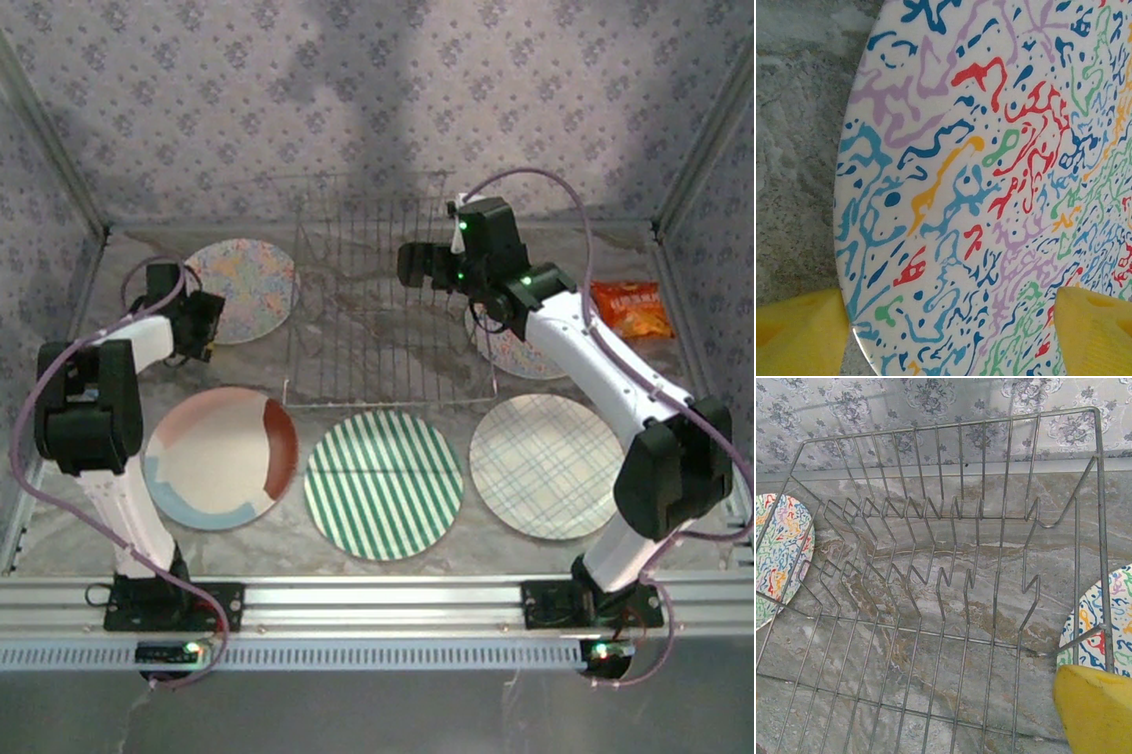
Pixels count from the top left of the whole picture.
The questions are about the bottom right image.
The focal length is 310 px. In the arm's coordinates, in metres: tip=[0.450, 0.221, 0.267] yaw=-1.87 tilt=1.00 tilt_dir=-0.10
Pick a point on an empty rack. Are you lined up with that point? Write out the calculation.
Empty rack: at (924, 613)
Spot straight below the gripper: (979, 722)
Offset right in the picture ≈ -0.047 m
Offset up in the picture ≈ 0.117 m
Picture right, in the arm's axes = (cos(yaw), sin(yaw)) = (cos(-1.87), sin(-1.87)) = (-0.295, -0.956)
Picture up, in the arm's axes = (-sin(yaw), cos(yaw)) = (0.956, -0.295)
Move = offset right × picture right + offset up × picture up = -0.047 × (-0.295, -0.956) + 0.117 × (0.956, -0.295) = (0.126, 0.010) m
Goal = tip + move = (0.450, 0.221) + (0.126, 0.010) = (0.576, 0.231) m
Distance to move = √(0.126² + 0.010²) = 0.126 m
Lined up (within 0.02 m)? 0.126 ≥ 0.02, so no
